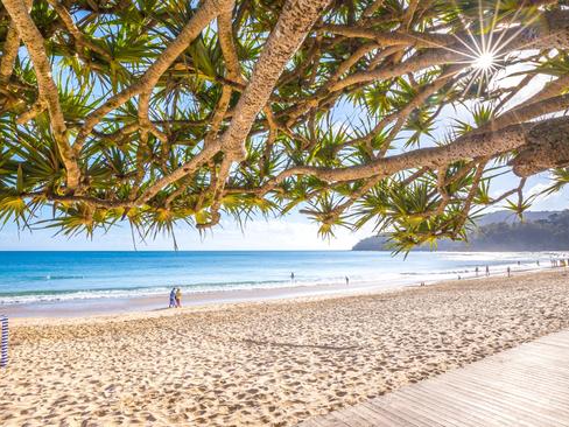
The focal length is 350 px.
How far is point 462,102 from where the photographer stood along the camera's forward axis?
6.64 feet

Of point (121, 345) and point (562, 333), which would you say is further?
point (121, 345)

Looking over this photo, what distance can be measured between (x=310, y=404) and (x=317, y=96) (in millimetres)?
2530

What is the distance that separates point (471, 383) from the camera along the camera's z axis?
6.65 ft

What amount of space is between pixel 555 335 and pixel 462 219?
72.1 inches

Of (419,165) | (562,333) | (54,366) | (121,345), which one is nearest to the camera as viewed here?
(419,165)

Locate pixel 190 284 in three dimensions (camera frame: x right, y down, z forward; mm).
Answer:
(-7249, 5484, 27784)

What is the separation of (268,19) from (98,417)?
11.2 feet

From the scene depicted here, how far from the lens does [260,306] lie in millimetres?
13296

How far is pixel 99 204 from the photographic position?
1.67m

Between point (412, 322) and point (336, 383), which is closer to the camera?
point (336, 383)

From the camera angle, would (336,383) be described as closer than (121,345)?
Yes

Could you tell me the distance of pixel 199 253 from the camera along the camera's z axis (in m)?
79.7

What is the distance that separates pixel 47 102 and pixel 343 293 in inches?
721

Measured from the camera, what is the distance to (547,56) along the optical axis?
162 centimetres

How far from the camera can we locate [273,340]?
613 centimetres

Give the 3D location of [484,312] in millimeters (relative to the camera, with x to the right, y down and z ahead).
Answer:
(4355, 2140, 7410)

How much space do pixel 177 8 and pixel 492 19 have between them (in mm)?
1068

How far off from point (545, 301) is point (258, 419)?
333 inches

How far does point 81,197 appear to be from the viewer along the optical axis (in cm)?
160

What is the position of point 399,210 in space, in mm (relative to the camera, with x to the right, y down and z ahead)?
(670, -18, 2007)

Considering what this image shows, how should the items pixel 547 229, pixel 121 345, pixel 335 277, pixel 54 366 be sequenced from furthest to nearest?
pixel 547 229 > pixel 335 277 > pixel 121 345 > pixel 54 366

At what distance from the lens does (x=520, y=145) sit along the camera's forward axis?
1.12 meters
